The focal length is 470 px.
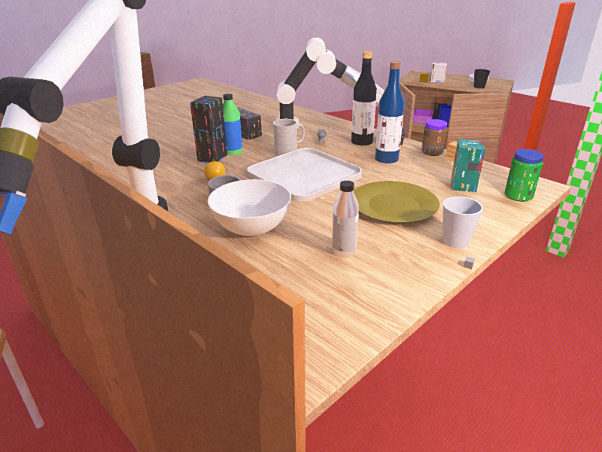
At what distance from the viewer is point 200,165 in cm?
150.1

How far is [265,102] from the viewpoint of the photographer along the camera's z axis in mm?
2081

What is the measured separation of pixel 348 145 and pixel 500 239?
2.234 feet

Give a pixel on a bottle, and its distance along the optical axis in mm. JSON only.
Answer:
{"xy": [232, 126], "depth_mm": 1522}

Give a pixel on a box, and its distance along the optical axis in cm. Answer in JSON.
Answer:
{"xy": [208, 129], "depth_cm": 144.8}

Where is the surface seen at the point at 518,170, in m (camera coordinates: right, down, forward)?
(0.567, -0.144, 1.235)

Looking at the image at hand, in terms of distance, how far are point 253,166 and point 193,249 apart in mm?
786

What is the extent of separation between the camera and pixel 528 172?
48.21 inches

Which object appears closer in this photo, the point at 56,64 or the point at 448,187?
the point at 56,64

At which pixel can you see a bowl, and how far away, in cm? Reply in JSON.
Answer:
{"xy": [249, 206], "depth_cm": 122.6}

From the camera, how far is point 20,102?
81.9 cm

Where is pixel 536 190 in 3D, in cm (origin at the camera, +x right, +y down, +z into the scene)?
(66.3, -10.0, 133.2)

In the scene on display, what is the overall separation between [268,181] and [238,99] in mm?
1026

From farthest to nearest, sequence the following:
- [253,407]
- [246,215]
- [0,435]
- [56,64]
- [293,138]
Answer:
[0,435], [293,138], [246,215], [56,64], [253,407]

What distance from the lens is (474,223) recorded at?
41.17 inches

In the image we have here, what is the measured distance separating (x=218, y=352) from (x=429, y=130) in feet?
3.429

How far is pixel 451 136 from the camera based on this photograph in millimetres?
2595

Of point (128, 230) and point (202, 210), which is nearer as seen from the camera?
point (128, 230)

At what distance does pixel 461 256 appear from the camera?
1.058 m

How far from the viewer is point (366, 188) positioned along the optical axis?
4.321ft
